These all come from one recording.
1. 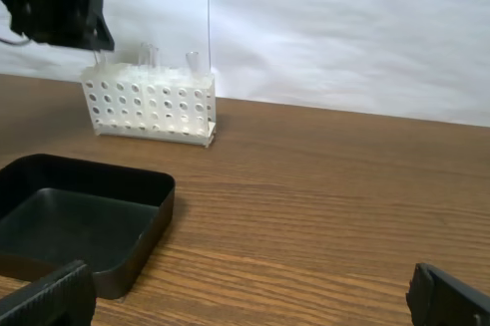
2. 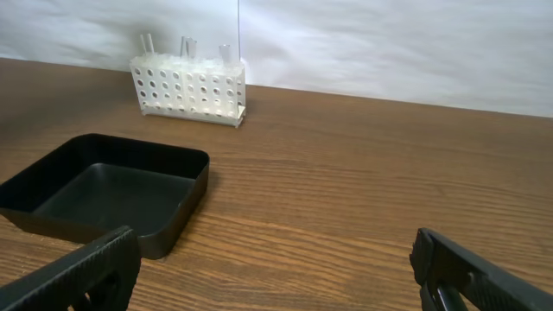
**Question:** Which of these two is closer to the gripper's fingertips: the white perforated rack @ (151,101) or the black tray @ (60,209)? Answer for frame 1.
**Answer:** the black tray

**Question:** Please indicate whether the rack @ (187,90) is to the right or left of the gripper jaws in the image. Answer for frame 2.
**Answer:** left

